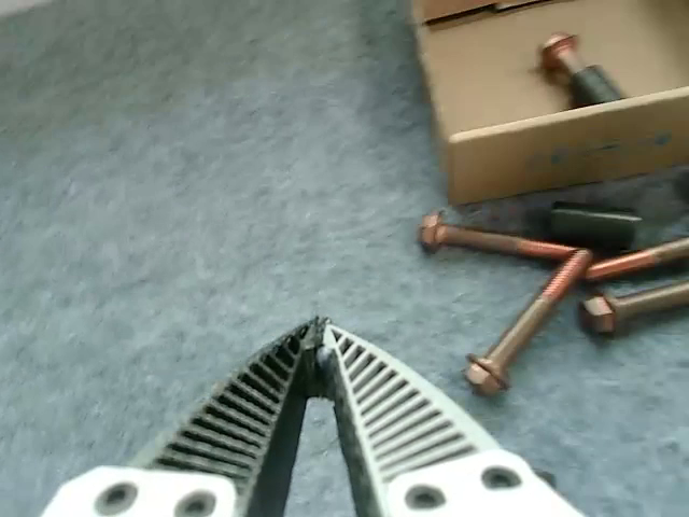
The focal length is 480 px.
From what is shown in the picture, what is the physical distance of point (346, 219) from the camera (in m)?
0.256

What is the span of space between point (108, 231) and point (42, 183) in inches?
2.85

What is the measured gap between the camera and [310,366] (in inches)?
4.67

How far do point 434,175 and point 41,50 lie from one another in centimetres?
33.8

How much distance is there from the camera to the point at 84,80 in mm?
356

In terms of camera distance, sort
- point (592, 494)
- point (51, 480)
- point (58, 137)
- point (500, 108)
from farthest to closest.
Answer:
point (58, 137) > point (500, 108) > point (51, 480) > point (592, 494)

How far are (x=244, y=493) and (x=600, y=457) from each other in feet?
0.531

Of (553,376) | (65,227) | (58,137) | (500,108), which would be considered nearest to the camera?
(553,376)

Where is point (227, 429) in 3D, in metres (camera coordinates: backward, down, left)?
(-0.089, 0.031, 0.021)

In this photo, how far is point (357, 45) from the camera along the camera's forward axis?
12.32 inches

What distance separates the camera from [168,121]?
318mm

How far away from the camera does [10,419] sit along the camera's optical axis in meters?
0.245

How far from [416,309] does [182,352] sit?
4.60 inches

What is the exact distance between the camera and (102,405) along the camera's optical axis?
9.35 inches

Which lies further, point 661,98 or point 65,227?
point 65,227

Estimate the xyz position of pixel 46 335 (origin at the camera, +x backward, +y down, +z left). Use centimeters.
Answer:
(-26.3, 4.2, 16.0)

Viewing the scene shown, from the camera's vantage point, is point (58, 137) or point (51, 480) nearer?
point (51, 480)

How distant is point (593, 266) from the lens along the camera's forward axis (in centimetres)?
21.0

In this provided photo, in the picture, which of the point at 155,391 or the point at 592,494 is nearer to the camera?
the point at 592,494

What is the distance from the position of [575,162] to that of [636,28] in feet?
0.368

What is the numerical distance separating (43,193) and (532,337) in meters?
0.302

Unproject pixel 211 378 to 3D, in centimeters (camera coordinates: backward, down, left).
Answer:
(-23.2, 5.7, 6.3)

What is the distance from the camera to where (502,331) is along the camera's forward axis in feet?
0.700
